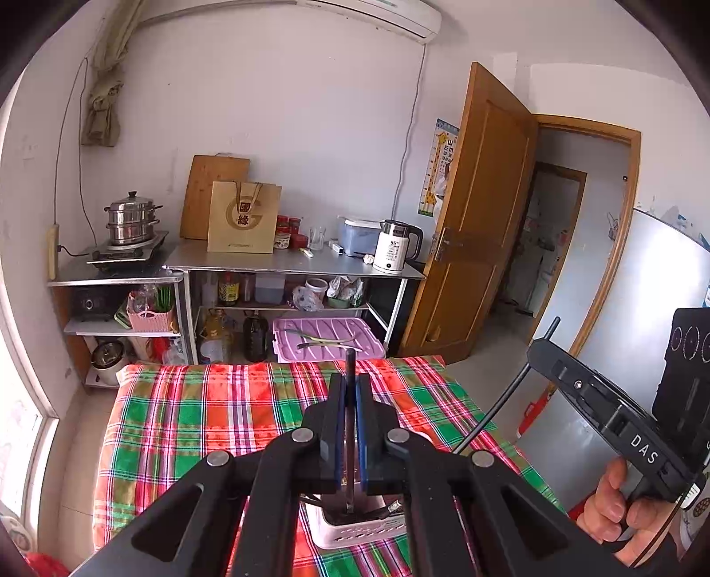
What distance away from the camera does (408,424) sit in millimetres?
505

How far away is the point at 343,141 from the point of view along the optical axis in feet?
4.29

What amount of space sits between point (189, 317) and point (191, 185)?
676mm

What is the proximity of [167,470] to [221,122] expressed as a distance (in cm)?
146.4

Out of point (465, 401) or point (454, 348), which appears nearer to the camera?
point (465, 401)

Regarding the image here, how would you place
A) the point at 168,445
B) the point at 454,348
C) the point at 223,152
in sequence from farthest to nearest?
the point at 454,348
the point at 223,152
the point at 168,445

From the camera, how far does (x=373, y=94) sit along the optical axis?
3.941ft

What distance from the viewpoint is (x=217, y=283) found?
4.241 ft

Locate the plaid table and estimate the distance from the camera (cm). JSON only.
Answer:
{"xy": [187, 413], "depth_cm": 40.0}

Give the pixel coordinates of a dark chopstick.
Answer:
[349,426]

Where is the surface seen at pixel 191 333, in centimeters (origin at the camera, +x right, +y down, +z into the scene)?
(-71.9, 10.1, 106.7)

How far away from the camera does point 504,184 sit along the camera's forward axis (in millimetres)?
1335

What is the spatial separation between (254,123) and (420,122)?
99.1cm

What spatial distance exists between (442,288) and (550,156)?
7.834 ft

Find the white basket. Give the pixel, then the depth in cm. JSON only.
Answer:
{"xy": [355, 528], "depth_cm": 23.3}

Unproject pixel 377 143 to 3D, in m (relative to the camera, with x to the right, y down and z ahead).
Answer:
(0.152, -0.978, 1.372)

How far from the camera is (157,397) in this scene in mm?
403

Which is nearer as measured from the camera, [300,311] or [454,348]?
[300,311]

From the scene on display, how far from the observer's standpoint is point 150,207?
0.89 m

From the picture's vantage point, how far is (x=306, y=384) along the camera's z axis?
0.55 metres
